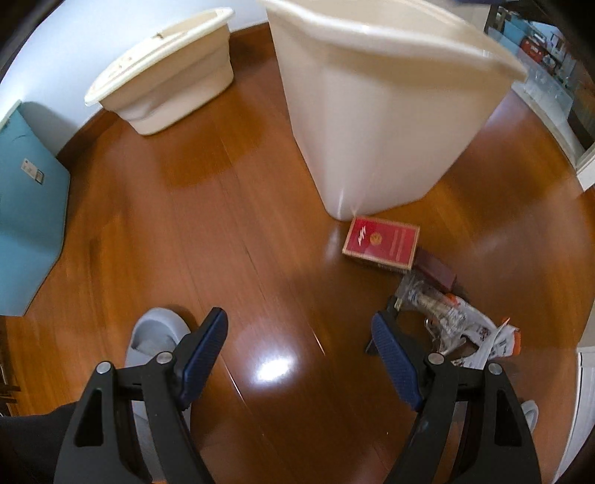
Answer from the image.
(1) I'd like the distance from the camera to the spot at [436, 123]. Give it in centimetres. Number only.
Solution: 13.4
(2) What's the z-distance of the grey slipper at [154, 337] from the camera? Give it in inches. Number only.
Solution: 9.8
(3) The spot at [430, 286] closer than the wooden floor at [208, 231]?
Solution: yes
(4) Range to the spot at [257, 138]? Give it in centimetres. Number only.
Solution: 36.4
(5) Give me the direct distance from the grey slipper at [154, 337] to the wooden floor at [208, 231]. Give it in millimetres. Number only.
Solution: 174
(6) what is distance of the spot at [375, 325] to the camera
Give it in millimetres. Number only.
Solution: 109
